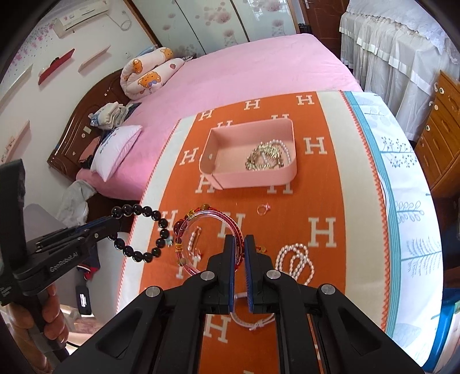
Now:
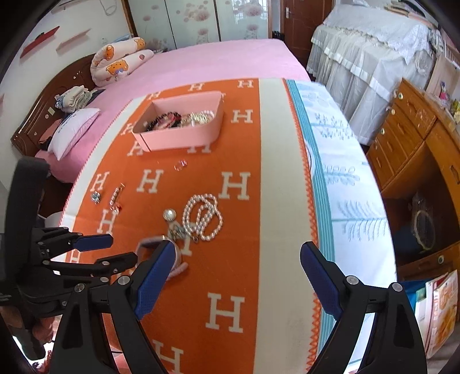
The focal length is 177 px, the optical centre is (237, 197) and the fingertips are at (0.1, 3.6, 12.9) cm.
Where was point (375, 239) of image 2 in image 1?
[431, 272]
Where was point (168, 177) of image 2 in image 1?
[252, 223]
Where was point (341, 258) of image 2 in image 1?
[404, 295]
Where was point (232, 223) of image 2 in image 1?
[322, 272]
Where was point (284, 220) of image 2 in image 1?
[365, 266]
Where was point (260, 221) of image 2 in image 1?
[346, 268]
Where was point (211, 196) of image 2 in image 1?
[302, 246]
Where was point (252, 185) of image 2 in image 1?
[338, 232]
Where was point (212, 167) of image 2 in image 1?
[297, 211]
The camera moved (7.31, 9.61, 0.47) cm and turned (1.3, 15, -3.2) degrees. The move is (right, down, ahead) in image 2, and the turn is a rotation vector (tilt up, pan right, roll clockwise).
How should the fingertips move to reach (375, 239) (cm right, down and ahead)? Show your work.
In image 1: (431, 272)
Lens distortion: too large to triangulate
Estimated depth ≈ 23.1 cm
Right of the camera ≈ 23.8 cm
Down from the camera ≈ 7.4 cm
From the fingertips = (right, down, depth) − fingertips = (23.8, 7.4, 23.1) − (0.1, 3.6, 12.9) = (23.7, 3.8, 10.2) cm
Would closing now pinch that exact spot? no
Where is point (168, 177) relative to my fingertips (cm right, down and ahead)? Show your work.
In image 1: (252, 223)
Lens distortion: small
With the camera's turn undone = (252, 223) rotated by (-1.3, -15, 3.2) degrees = (204, 227)
Parallax in y = 227 − 177 = 50 px
Pixels from centre = 227 − 197 = 30 px
Depth = (focal length × move down − pixels from centre × move ahead) / parallax = (177 × 9.61 − 30 × 0.47) / 50 = (1700.97 − 14.1) / 50 = 1686.87 / 50 = 33.7 cm
Right of the camera ≈ -13.9 cm
Down from the camera ≈ -3.9 cm
From the fingertips = (right, down, depth) − fingertips = (-13.9, -3.9, 33.7) − (0.1, 3.6, 12.9) = (-14.0, -7.5, 20.8) cm
Would closing now pinch that exact spot? no
